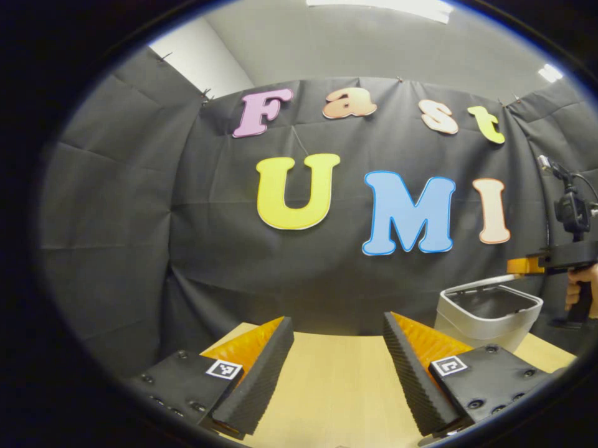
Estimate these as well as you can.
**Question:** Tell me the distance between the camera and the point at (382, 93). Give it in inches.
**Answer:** ~32.9 inches

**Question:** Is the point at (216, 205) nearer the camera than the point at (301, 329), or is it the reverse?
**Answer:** the point at (301, 329)

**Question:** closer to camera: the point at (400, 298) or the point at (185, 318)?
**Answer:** the point at (400, 298)

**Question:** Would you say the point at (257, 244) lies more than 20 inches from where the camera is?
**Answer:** yes

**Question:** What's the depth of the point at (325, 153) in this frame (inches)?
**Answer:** ~32.2 inches

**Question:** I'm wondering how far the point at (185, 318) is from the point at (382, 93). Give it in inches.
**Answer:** ~72.2 inches

